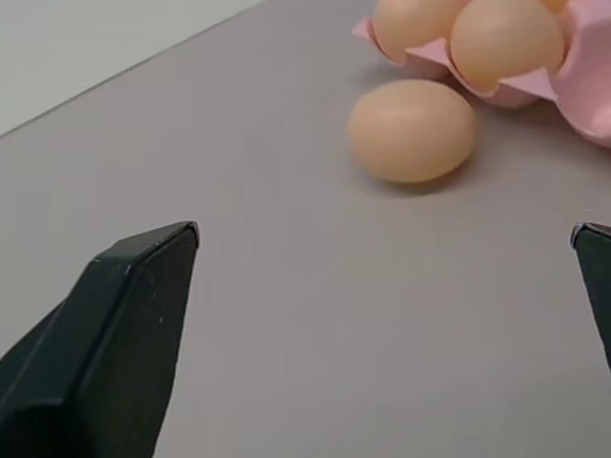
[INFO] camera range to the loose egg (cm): 20.8
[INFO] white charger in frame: No.
